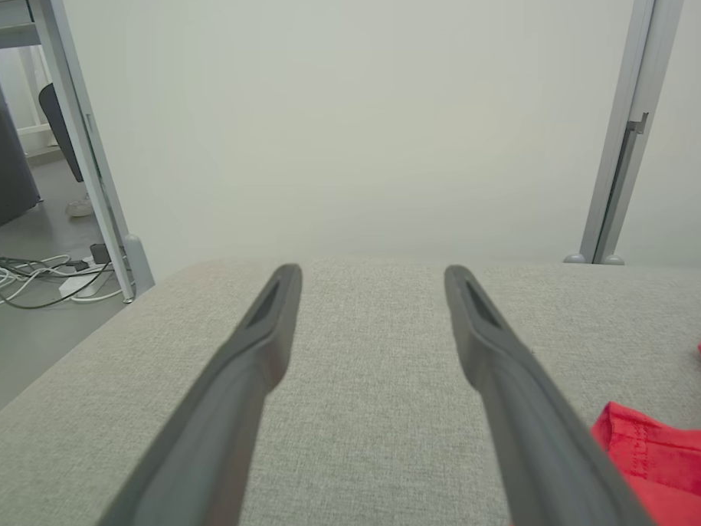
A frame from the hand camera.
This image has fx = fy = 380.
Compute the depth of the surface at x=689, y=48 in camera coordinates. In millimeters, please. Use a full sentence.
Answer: The z-distance from the camera to the surface at x=689, y=48 is 488 millimeters.
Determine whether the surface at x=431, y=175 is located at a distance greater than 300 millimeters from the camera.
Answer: Yes.
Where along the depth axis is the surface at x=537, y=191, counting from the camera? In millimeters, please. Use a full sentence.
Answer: The estimated depth of the surface at x=537, y=191 from the camera is 639 millimeters.
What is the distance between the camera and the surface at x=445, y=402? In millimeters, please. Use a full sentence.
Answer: Seen from the camera, the surface at x=445, y=402 lies at a depth of 245 millimeters.
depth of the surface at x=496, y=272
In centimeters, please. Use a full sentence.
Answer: Seen from the camera, the surface at x=496, y=272 lies at a depth of 40.0 centimeters.
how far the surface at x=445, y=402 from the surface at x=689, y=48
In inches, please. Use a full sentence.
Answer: A straight line from the surface at x=445, y=402 to the surface at x=689, y=48 would be 25.8 inches long.
